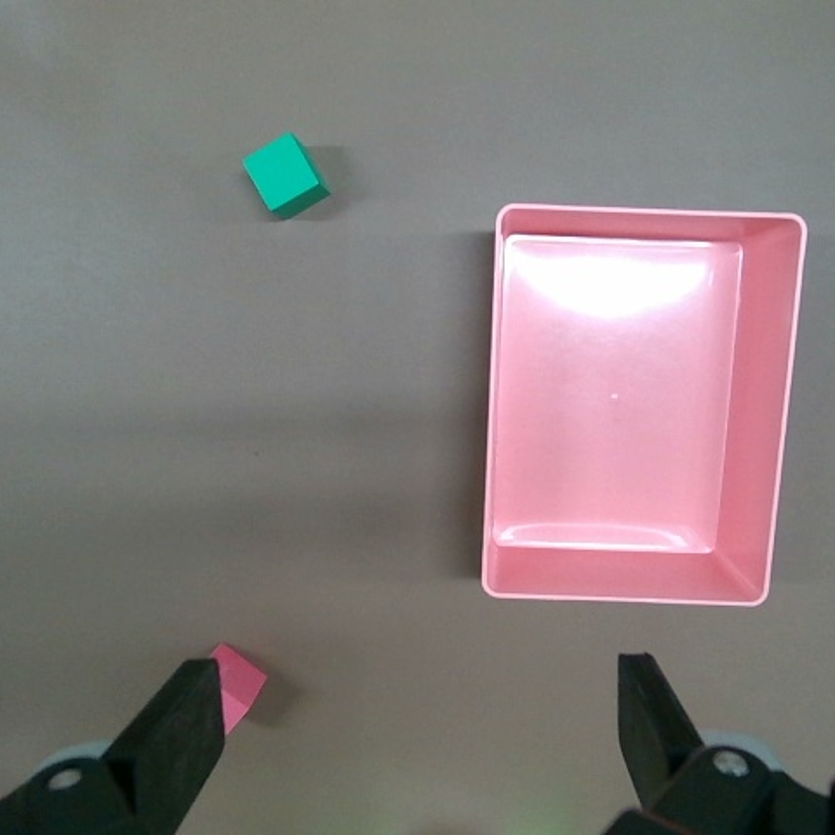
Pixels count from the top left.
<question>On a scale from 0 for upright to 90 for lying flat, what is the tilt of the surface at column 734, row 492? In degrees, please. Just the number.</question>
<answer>5</answer>
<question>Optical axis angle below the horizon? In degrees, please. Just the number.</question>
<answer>79</answer>
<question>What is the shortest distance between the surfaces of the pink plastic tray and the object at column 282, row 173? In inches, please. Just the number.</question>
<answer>6.0</answer>
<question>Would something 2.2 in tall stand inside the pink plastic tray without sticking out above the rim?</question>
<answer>yes</answer>
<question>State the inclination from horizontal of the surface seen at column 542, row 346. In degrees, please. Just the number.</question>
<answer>1</answer>
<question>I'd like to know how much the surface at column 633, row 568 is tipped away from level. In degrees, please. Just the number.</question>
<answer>84</answer>
